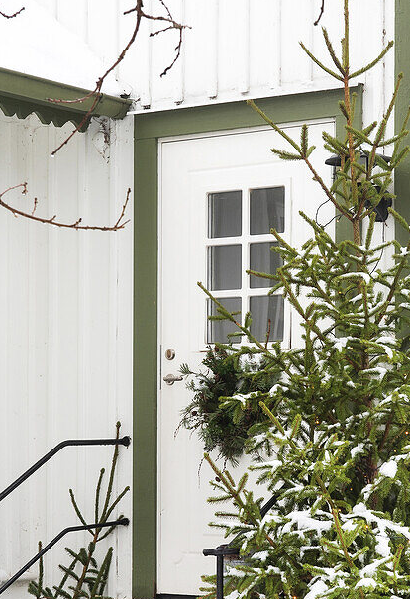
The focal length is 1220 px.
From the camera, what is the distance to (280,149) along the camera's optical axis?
6091mm

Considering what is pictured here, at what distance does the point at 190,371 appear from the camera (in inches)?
240

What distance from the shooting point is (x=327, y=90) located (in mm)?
5835

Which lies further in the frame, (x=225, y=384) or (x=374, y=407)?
(x=225, y=384)

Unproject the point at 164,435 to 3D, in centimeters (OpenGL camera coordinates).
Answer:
(-21, -70, -629)

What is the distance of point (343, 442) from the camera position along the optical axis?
4.75m

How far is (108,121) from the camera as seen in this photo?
6704mm

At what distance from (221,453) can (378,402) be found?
4.15ft

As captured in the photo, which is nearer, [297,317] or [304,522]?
[304,522]

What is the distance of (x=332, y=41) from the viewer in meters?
5.83

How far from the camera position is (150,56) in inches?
258

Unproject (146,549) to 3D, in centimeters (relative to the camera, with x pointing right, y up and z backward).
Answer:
(-31, -130, -628)

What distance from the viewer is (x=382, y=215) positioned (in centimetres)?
549

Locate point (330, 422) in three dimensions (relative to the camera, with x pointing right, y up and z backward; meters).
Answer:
(0.52, -0.51, -5.06)

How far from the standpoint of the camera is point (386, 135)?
5.55 meters

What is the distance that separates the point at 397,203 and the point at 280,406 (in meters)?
1.09

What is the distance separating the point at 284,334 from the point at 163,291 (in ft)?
2.70

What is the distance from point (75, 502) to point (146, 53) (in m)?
2.42

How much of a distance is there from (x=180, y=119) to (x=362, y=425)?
2.23 m

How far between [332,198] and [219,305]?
2.15ft
